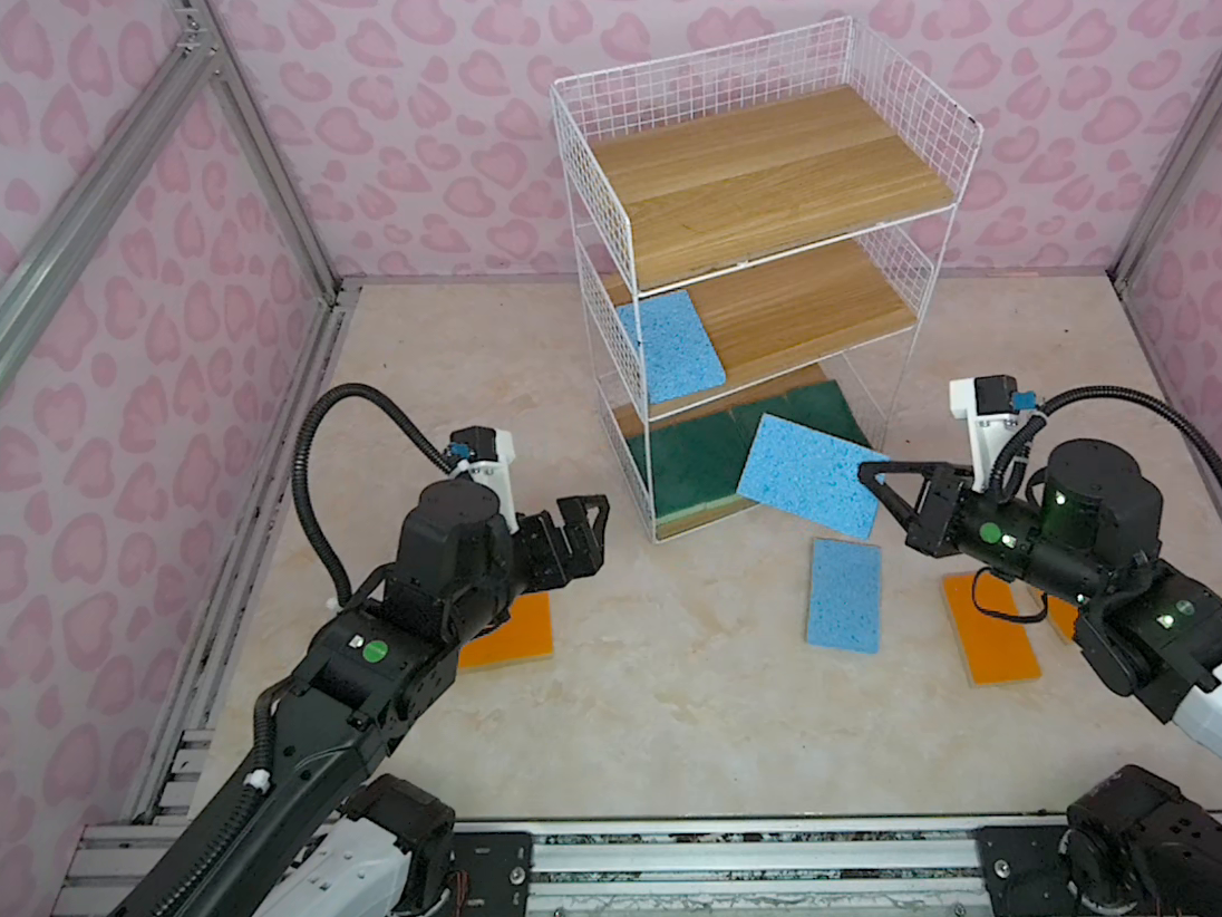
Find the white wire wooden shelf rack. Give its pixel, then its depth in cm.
(747, 218), 70.0 cm
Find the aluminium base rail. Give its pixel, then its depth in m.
(927, 877), 0.760 m
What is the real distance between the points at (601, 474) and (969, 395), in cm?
50.2
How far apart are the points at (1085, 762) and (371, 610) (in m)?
0.694
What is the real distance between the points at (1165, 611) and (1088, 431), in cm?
55.9
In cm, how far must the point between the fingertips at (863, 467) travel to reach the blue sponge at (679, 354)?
20.4
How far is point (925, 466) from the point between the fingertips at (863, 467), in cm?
6.6
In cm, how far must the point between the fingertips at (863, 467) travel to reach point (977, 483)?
10.9
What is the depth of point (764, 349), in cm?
82.1
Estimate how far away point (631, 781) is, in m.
0.805
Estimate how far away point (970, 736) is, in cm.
83.3
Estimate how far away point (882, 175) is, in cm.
73.9
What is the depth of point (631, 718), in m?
0.845
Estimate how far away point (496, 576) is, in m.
0.644
